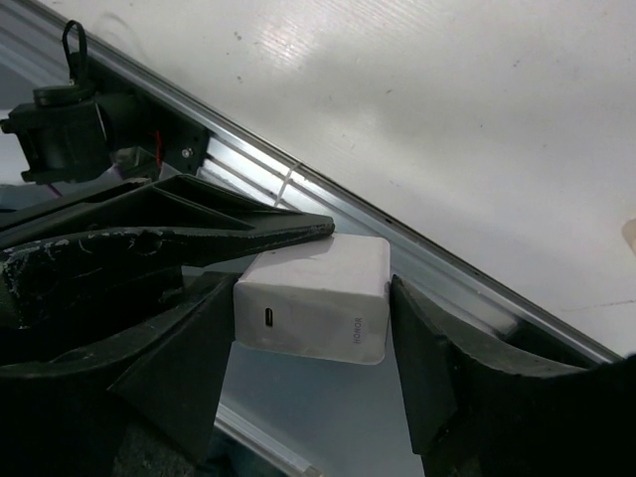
farther from camera: the spot at <112, 148> or the spot at <62, 389>?
1: the spot at <112, 148> 2: the spot at <62, 389>
1

is the spot at <122, 428> closer than 100 mm to the camera
1: No 2: Yes
2

How far is the spot at <278, 29> from me, looking through this camera?
1: 378 mm 2: 81 mm 3: 175 mm
1

